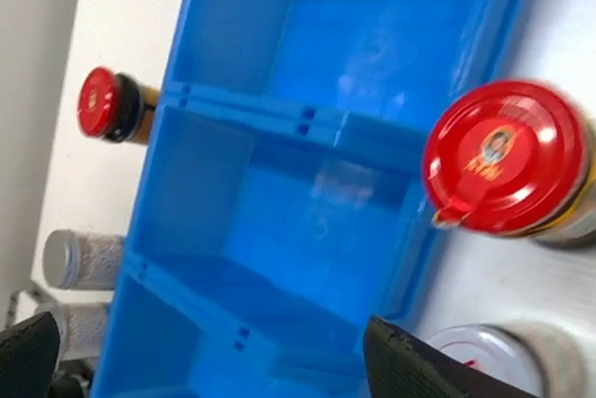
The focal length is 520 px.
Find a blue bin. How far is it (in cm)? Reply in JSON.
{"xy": [281, 229], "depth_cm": 48.0}
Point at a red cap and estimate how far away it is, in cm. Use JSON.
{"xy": [507, 154], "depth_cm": 21.2}
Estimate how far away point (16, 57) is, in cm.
84.5
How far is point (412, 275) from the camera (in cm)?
34.8
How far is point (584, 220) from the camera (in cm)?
24.3
